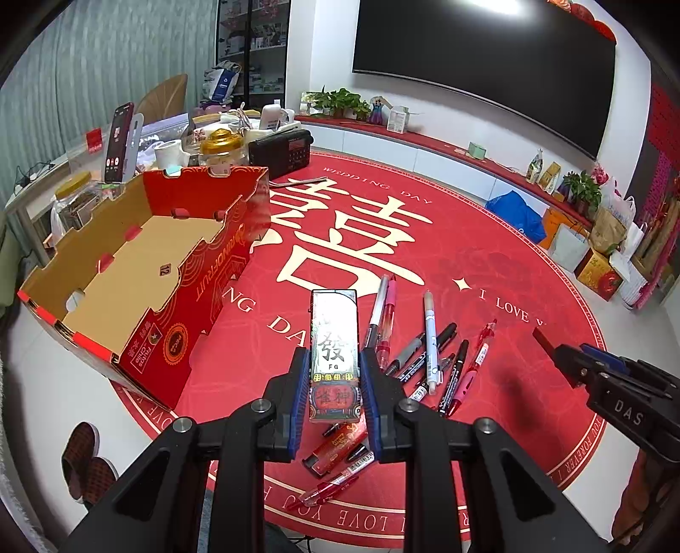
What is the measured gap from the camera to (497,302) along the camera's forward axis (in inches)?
11.73

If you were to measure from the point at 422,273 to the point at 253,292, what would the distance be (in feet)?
0.69

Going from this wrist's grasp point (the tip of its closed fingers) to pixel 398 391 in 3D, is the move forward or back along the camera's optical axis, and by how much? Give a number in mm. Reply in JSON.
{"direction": "back", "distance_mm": 43}

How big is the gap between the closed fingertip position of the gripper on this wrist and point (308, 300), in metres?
0.15

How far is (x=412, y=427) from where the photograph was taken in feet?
0.23

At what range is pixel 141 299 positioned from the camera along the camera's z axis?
0.822 feet

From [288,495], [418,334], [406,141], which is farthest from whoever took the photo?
[406,141]

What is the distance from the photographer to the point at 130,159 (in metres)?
0.32

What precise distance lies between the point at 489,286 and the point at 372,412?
0.32 m

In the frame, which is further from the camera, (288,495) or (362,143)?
(362,143)

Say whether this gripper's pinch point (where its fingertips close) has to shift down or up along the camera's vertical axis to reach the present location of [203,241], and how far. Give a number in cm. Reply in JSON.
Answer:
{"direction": "up", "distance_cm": 7.6}

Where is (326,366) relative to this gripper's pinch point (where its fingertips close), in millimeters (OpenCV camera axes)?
(-3, 0, -14)

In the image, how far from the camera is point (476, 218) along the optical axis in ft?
1.51

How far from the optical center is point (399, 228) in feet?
1.29

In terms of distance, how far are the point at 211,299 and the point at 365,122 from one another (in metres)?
2.00

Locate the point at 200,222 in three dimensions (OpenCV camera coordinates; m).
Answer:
(-0.209, -0.106, 0.363)

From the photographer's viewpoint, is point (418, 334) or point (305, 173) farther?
point (305, 173)

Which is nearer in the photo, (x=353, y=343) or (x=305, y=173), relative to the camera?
(x=353, y=343)

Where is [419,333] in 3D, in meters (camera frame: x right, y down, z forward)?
(0.089, 0.044, 0.257)

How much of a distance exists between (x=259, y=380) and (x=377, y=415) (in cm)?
15.8

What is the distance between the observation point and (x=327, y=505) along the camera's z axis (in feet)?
0.46

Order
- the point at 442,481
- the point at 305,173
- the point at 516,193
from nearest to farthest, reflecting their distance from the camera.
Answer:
1. the point at 442,481
2. the point at 305,173
3. the point at 516,193

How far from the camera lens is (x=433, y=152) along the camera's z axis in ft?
4.71

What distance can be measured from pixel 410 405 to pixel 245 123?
0.57 m

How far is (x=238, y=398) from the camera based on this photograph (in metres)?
0.20

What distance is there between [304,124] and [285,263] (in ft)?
6.27

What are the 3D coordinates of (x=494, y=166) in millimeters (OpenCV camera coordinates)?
(1064, -818, 1348)
